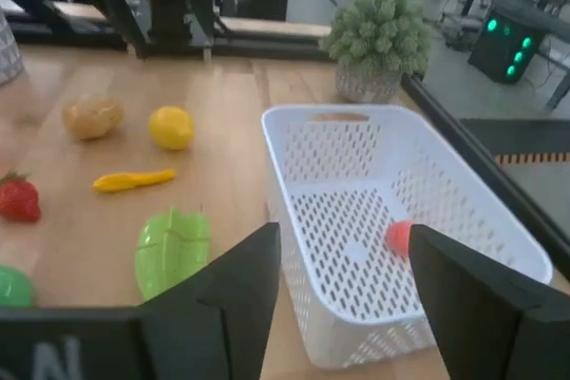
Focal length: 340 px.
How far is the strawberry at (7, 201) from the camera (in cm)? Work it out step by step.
Actual size ≈ 3.3 cm
Edge pixels: (7, 174), (7, 217)
Size in pixels = 217 − 174 = 43 px
Distance = focal length × actual size ÷ size in pixels = 340 × 3.3 ÷ 43 = 26.1 cm
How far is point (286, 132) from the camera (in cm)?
30.1
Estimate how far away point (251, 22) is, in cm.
66.4
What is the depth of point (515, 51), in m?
2.944
